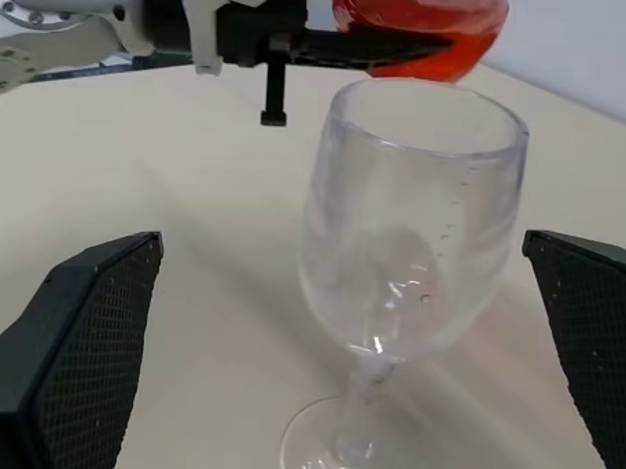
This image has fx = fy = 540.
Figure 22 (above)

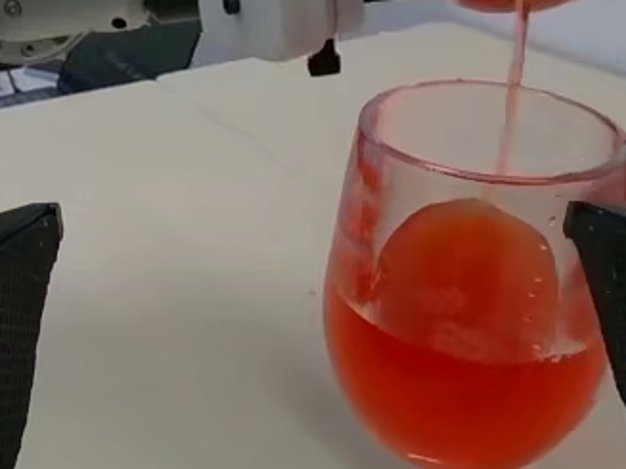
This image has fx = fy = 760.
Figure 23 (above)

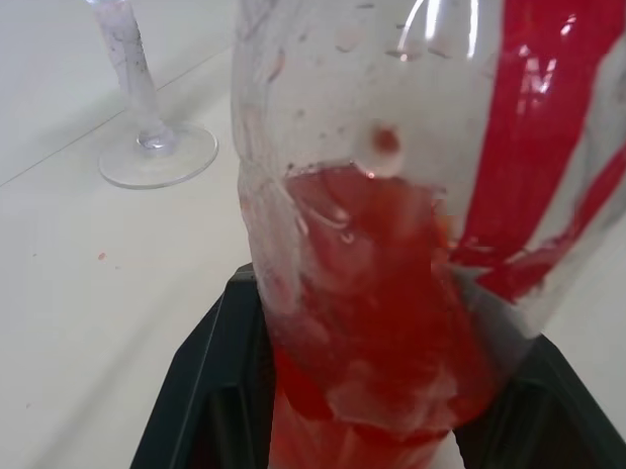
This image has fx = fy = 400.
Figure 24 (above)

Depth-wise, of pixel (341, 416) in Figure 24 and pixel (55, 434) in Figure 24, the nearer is pixel (341, 416) in Figure 24.
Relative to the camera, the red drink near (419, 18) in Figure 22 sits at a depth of 9in.
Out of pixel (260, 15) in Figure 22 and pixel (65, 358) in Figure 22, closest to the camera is pixel (65, 358) in Figure 22.
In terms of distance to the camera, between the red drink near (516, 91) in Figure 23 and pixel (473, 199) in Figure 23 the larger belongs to the red drink near (516, 91) in Figure 23.
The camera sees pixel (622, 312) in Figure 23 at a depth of 4in.
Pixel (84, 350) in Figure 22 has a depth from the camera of 3in.
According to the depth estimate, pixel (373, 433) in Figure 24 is 3in from the camera.
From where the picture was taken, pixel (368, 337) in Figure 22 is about 8in away.
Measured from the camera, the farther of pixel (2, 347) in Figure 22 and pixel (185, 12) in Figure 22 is pixel (185, 12) in Figure 22.
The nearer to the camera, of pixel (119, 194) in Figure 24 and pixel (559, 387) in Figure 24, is pixel (559, 387) in Figure 24.
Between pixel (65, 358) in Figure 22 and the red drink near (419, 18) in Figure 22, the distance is 8in.
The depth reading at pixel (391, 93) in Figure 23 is 8in.
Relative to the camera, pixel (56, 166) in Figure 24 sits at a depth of 10in.
